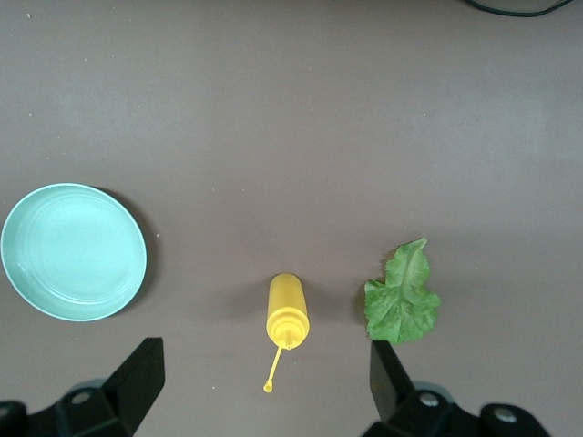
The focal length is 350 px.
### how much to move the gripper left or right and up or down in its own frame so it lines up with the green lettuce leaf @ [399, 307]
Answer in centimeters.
Aligning the claw with the green lettuce leaf @ [399, 307] in the end effector's frame takes 17.4 centimeters to the right and 11.4 centimeters down.

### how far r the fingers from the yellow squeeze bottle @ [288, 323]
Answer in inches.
The gap from the gripper tips to the yellow squeeze bottle @ [288, 323] is around 8.9 inches.

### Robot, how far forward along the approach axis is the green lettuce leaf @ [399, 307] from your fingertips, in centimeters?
Projected onto the approach axis, the distance from the fingertips to the green lettuce leaf @ [399, 307] comes to 35.4 centimeters.

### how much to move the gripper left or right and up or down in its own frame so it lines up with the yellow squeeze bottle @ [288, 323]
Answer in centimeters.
Aligning the claw with the yellow squeeze bottle @ [288, 323] in the gripper's own frame takes 0.7 centimeters to the right and 7.8 centimeters down.

